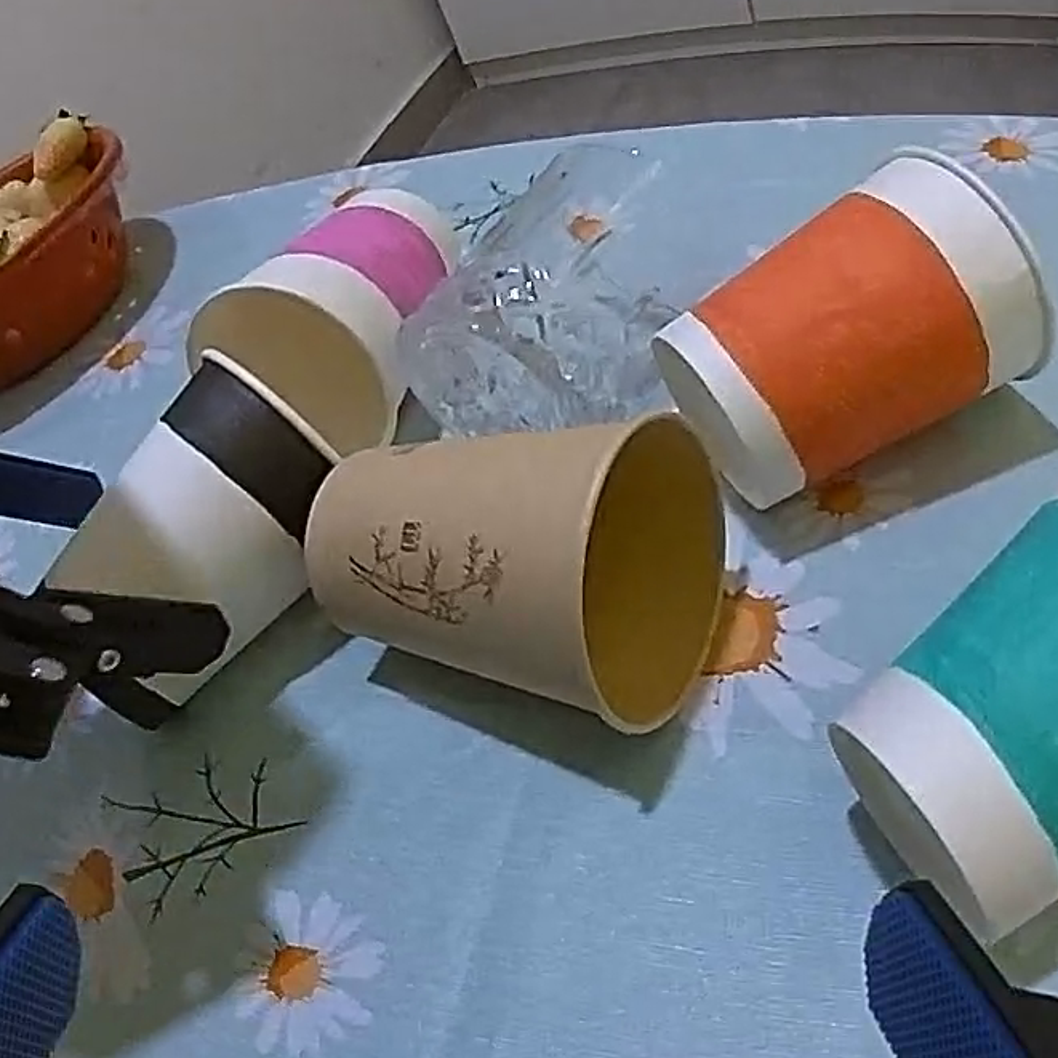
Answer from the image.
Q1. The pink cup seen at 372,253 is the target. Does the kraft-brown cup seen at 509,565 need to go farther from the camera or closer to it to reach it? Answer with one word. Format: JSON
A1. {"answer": "farther"}

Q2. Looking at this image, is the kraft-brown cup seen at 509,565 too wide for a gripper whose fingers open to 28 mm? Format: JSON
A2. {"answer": true}

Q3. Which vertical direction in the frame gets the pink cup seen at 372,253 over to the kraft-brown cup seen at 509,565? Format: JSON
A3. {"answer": "down"}

